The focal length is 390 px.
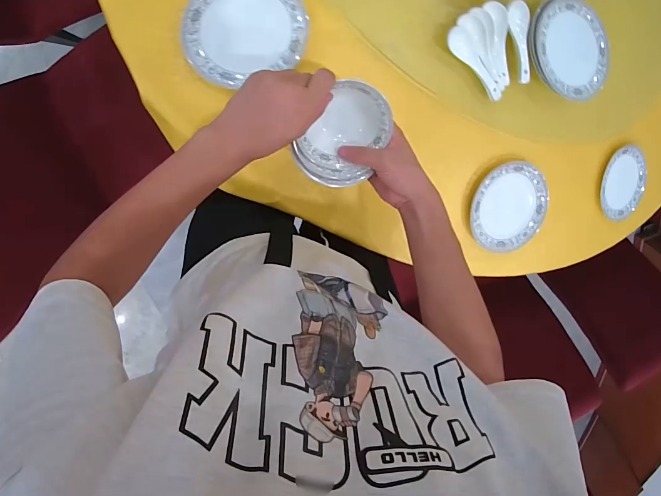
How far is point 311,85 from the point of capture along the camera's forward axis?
0.348 m

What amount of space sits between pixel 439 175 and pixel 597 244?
18.53 inches

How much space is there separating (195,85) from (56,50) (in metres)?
1.111

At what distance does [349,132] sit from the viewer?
17.01 inches

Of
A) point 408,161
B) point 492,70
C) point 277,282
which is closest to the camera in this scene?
point 277,282

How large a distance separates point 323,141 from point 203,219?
1.113ft

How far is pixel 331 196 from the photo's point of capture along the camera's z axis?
0.604 m

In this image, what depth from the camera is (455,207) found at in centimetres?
64.2

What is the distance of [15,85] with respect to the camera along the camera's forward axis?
2.175ft

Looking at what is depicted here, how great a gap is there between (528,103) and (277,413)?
0.639 m

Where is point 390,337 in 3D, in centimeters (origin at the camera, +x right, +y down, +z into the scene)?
(5.6, 8.2, 34.7)

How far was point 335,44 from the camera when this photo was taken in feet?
1.706

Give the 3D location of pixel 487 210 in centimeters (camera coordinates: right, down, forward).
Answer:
(28.1, -6.7, 64.4)

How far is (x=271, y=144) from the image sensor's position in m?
0.360

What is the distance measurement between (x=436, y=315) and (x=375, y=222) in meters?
0.251

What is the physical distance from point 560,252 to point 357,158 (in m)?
0.560

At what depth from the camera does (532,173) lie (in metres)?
0.625

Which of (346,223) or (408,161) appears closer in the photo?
(408,161)

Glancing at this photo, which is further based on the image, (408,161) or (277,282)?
(408,161)

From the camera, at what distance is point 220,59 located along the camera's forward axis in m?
0.475

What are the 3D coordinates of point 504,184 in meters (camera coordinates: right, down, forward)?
(0.308, -0.111, 0.626)

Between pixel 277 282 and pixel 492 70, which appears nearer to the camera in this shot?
pixel 277 282

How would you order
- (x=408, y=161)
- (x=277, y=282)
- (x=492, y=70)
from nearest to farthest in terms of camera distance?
(x=277, y=282) → (x=408, y=161) → (x=492, y=70)
